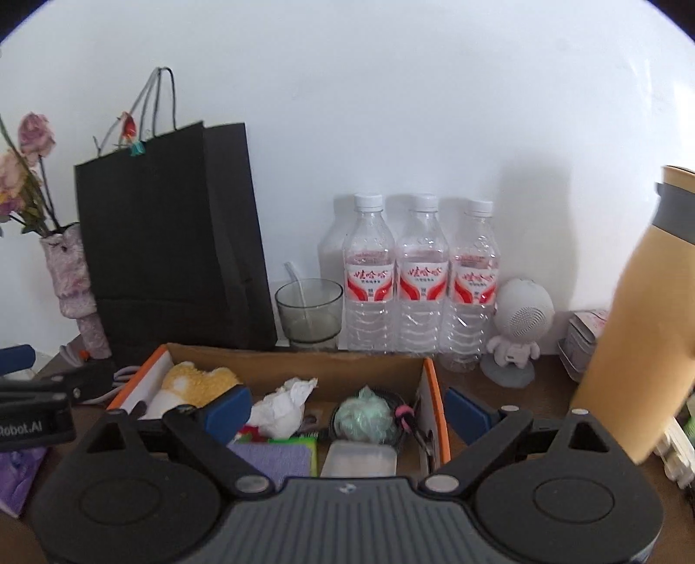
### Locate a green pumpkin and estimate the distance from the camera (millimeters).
Green pumpkin not visible

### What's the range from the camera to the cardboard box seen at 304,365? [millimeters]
Approximately 353 millimeters

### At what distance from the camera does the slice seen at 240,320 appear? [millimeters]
Not in the image

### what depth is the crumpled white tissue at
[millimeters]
Approximately 325 millimeters

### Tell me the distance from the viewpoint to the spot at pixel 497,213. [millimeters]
Approximately 362 millimeters

